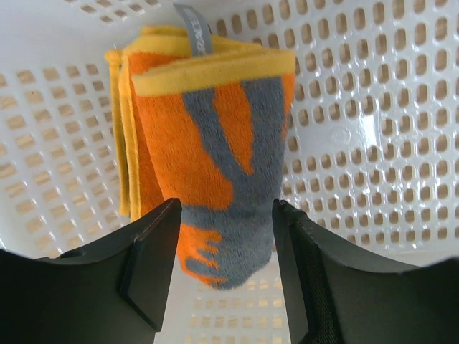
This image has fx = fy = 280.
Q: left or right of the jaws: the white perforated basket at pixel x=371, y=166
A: Right.
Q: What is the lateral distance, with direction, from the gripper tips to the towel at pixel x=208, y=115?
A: Best guess: 8 millimetres left.
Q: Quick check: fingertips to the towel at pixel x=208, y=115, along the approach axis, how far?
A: Approximately 23 millimetres.
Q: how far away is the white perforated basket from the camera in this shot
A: Its depth is about 185 millimetres.
